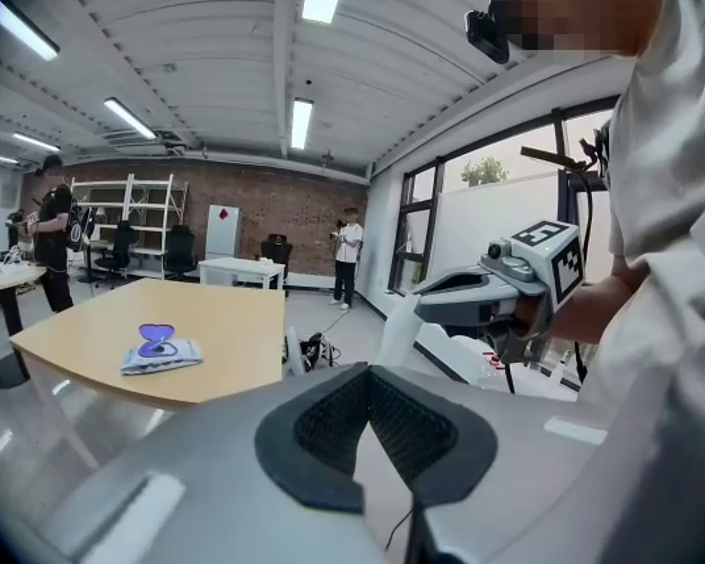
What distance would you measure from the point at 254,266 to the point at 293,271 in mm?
2264

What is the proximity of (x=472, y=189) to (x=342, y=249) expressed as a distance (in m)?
2.288

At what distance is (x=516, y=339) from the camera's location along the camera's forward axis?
6.86 inches

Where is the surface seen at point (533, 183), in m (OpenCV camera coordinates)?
(1.703, -0.914, 1.313)

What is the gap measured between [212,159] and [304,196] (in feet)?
6.993

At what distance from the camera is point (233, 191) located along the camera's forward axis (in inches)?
144.92

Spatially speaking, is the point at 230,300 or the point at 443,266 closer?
the point at 230,300

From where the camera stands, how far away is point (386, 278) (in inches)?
148.92

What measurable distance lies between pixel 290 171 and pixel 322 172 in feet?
2.479

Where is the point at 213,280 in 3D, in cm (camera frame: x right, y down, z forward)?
(-249.4, 0.6, 320.2)

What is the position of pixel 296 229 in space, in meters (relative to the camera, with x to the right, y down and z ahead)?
(-1.257, -1.164, 4.265)

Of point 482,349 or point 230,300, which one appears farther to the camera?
point 482,349

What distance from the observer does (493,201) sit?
5.822 ft

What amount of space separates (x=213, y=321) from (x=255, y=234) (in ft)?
12.480

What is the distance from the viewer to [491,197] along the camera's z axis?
1797mm

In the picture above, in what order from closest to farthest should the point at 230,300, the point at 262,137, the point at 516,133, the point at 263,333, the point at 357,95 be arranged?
the point at 263,333, the point at 230,300, the point at 516,133, the point at 357,95, the point at 262,137

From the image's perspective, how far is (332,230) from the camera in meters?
4.493

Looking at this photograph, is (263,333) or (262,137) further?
(262,137)

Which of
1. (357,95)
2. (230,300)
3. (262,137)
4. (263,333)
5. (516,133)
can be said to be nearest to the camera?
(263,333)

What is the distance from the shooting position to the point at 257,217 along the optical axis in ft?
13.017

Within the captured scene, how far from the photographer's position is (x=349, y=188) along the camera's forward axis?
14.351 ft

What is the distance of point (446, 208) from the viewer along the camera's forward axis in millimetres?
2496

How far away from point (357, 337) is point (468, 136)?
3.004 meters
